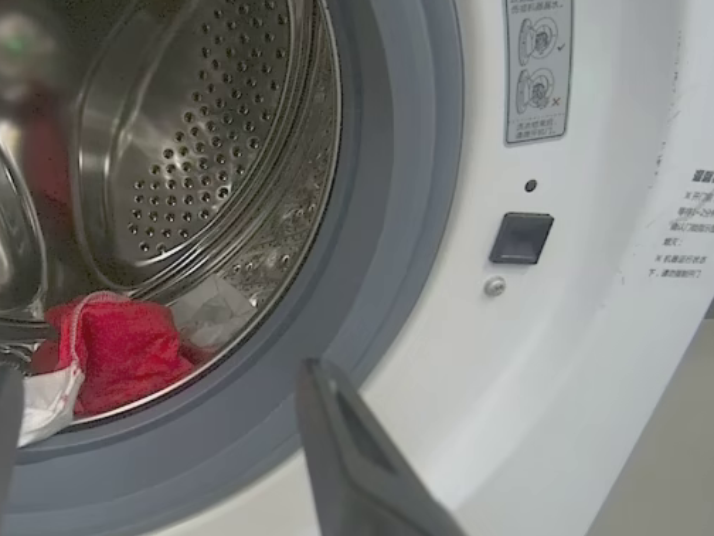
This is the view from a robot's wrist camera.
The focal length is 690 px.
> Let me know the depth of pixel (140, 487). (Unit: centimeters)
about 30.4 cm
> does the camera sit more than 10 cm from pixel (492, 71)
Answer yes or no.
yes
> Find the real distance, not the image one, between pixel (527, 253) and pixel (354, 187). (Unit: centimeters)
about 7.9 cm
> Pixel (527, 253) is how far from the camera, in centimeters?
about 32.2 cm
